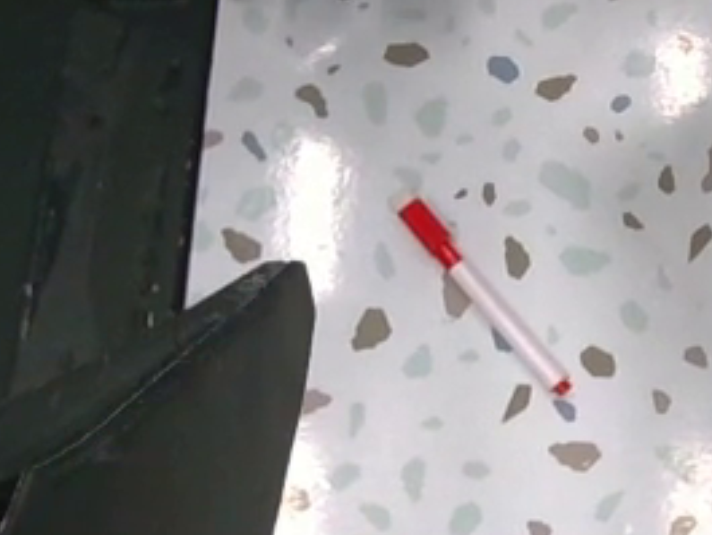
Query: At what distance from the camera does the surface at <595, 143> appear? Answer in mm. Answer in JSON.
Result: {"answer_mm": 467}
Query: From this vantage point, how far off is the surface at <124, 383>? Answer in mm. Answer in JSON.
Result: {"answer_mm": 105}
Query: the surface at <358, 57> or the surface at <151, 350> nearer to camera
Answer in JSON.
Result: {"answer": "surface at <151, 350>"}
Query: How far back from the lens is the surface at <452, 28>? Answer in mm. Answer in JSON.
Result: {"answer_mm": 489}
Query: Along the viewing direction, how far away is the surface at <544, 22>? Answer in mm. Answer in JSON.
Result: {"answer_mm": 483}
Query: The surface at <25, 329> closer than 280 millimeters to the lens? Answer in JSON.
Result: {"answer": false}
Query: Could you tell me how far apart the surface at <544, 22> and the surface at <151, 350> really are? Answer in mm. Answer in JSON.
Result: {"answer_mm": 403}
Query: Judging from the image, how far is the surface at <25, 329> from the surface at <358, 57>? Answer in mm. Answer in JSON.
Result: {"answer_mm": 184}
